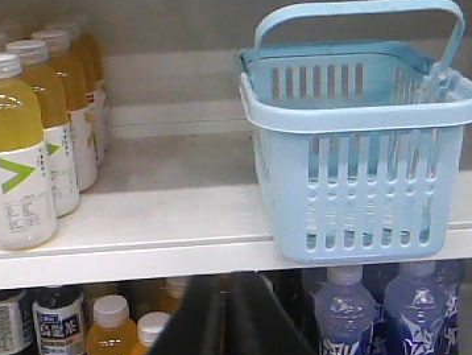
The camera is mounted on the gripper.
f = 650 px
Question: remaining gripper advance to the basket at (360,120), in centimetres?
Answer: Looking down the gripper's axis, the fingertips are behind the basket at (360,120) by 38.1 cm.

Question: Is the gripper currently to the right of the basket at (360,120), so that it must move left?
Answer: no

